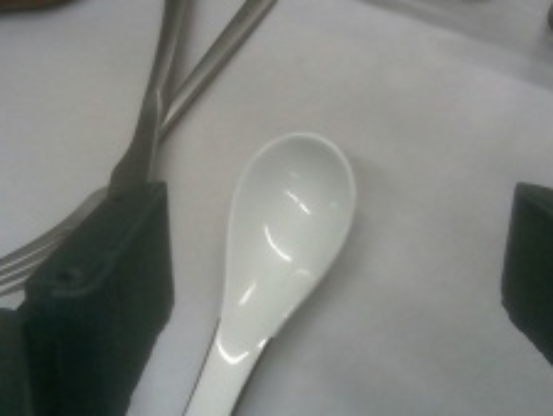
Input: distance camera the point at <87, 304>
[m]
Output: 0.066 m.
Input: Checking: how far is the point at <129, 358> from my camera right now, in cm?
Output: 7.9 cm.
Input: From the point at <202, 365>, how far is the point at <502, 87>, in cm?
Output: 15.2 cm.
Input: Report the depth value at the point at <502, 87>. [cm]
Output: 20.6 cm.
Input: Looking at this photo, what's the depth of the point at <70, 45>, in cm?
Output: 26.6 cm.
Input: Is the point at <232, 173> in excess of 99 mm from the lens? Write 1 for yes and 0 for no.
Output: 1
